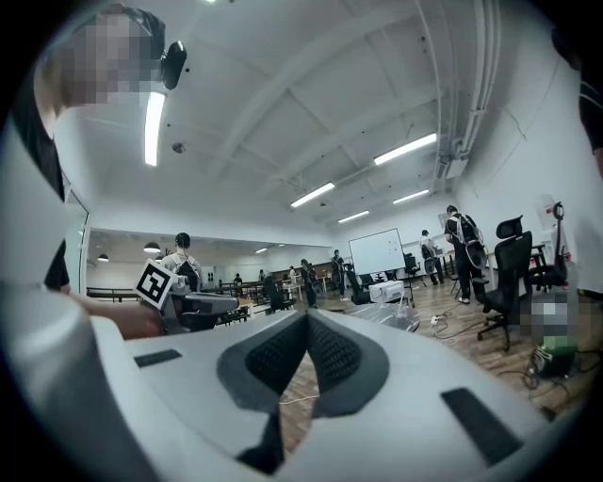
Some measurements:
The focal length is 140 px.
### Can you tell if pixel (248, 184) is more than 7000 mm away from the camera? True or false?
false

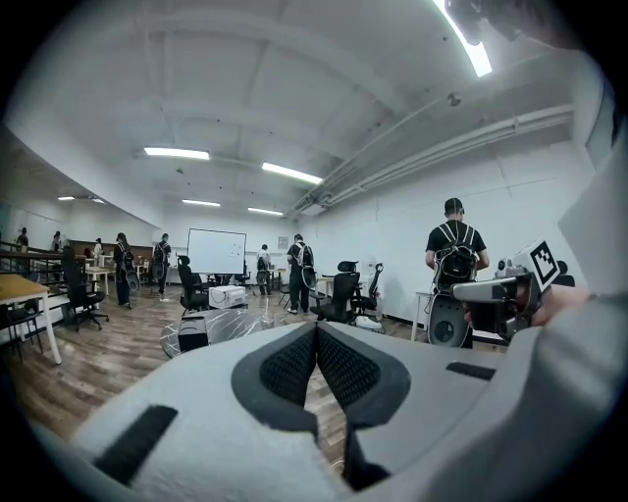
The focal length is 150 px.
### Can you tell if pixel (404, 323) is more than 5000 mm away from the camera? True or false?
false

